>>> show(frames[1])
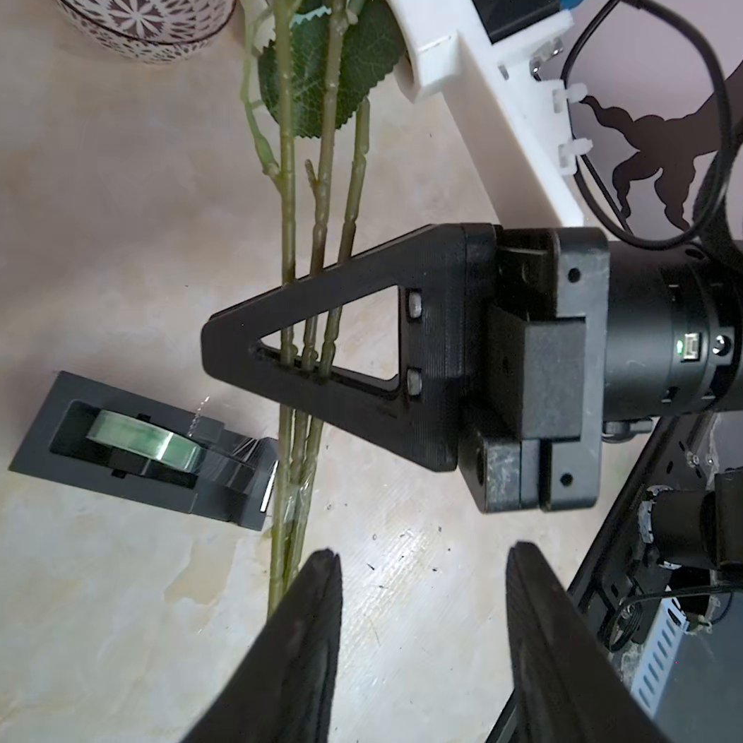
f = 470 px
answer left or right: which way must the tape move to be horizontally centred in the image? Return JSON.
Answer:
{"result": "right"}
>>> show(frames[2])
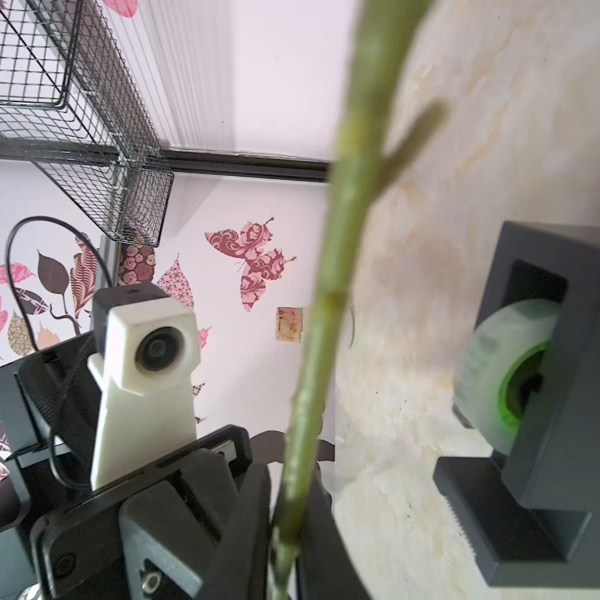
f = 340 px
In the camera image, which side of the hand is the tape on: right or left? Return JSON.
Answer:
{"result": "right"}
